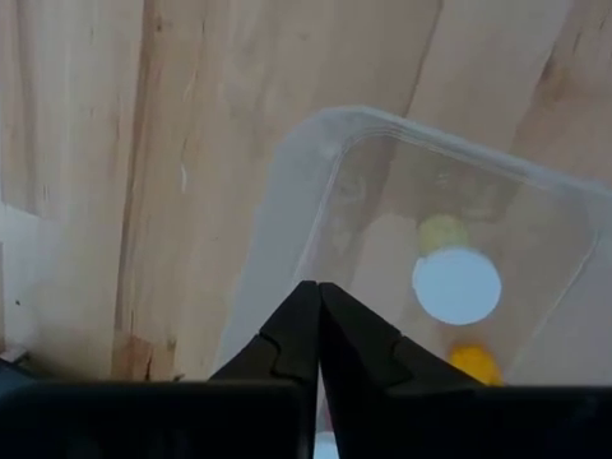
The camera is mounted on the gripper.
Distance of the spot at <313, 188> from the lens?

about 21 centimeters

Where along the depth axis is the spot at <321, 59>, counting from the camera?

about 19 centimeters

distance the spot at <254, 128> and the spot at <313, 188>

about 4 centimeters

